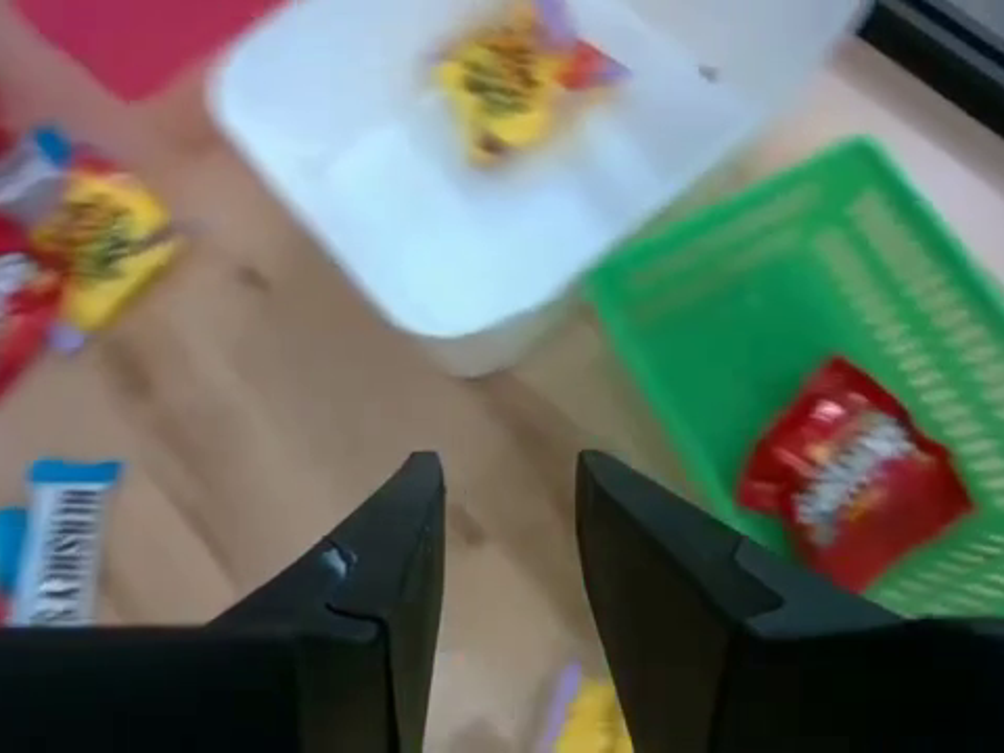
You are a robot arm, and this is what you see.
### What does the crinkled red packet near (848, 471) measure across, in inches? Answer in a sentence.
It's about 2.5 in across.

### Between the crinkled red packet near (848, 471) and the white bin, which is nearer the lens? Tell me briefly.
The crinkled red packet, by the look of it.

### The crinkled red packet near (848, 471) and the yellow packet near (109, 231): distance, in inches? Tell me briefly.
Roughly 12.3 in in a straight line.

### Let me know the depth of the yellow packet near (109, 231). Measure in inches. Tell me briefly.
Around 11.7 in.

